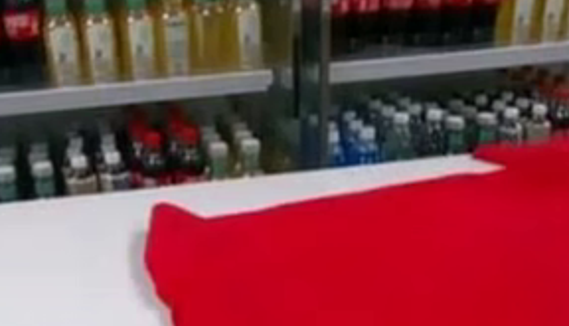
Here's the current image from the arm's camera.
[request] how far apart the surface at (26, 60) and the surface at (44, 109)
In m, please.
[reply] 0.10
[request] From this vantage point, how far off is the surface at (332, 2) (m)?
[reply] 1.38
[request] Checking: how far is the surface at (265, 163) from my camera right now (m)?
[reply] 1.46
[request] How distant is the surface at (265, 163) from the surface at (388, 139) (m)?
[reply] 0.29
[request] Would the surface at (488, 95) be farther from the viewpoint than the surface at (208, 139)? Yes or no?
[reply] Yes
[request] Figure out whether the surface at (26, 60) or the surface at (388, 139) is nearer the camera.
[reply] surface at (26, 60)
